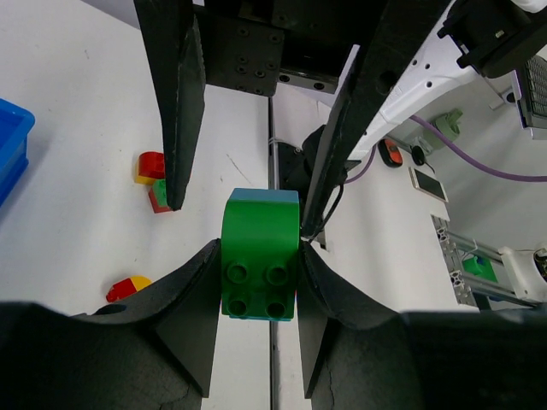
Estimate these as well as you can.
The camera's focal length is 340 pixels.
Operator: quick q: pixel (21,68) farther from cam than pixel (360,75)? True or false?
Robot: True
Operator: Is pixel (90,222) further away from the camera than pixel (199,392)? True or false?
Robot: True
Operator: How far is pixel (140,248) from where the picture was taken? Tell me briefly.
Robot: The range from the camera to pixel (140,248) is 42.3 cm.
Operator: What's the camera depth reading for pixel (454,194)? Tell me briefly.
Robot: The depth at pixel (454,194) is 140.3 cm.
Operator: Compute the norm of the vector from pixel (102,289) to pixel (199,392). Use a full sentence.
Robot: Measured in 3D, the distance from pixel (102,289) to pixel (199,392) is 32.7 cm.
